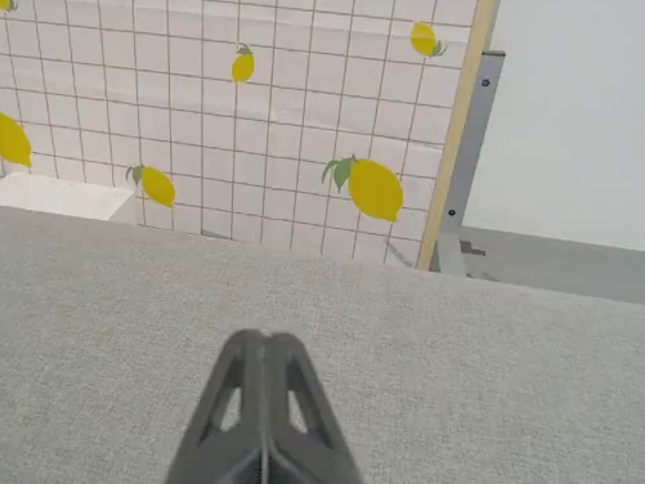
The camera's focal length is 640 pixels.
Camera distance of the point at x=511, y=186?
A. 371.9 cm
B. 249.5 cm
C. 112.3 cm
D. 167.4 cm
C
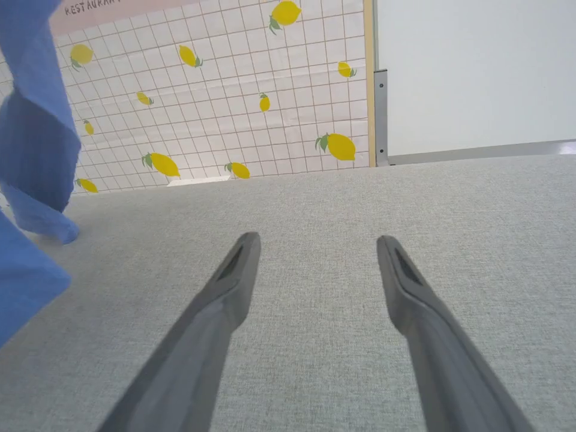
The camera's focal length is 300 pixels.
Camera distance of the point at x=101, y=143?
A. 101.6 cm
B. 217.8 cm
A
